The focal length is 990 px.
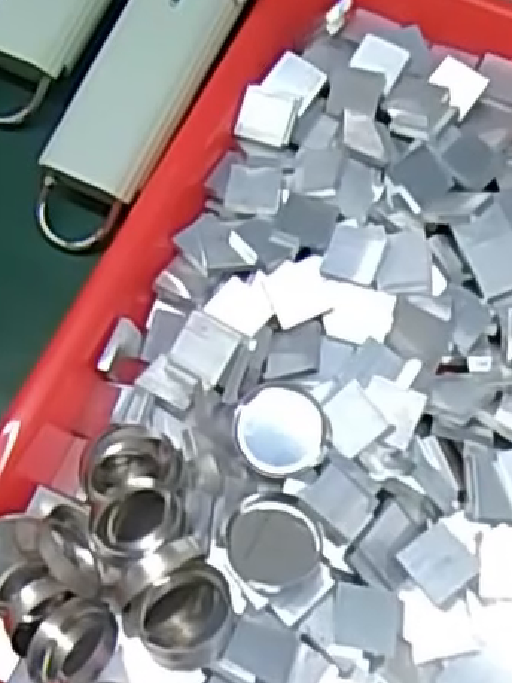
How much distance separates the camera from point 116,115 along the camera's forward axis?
1.201ft

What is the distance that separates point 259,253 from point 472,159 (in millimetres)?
91

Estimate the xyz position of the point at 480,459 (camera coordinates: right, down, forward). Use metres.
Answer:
(0.074, 0.038, 0.328)

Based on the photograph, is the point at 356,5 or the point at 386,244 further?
the point at 356,5

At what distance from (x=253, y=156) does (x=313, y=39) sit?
0.194ft

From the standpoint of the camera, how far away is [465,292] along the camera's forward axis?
13.93 inches

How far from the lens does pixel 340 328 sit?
353 mm

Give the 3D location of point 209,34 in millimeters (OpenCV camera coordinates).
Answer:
(-18, -119, 379)

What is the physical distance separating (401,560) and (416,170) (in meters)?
0.143

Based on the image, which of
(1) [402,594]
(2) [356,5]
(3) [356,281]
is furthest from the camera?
(2) [356,5]

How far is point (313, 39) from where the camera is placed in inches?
15.39

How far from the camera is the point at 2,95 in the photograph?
1.315 ft

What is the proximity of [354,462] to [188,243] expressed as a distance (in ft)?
0.329

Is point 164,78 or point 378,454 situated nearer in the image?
point 378,454

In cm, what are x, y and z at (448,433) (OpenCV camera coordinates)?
(6.4, 3.0, 33.1)

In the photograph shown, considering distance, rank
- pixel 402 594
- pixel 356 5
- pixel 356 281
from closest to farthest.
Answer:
pixel 402 594 → pixel 356 281 → pixel 356 5

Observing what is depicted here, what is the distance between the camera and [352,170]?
0.371m

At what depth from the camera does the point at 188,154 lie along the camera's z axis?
372 mm

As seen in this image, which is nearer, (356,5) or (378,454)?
(378,454)

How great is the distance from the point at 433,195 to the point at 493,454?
10.0 cm

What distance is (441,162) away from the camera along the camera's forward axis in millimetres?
372

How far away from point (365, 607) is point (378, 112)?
18.2 centimetres

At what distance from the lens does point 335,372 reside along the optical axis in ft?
1.130
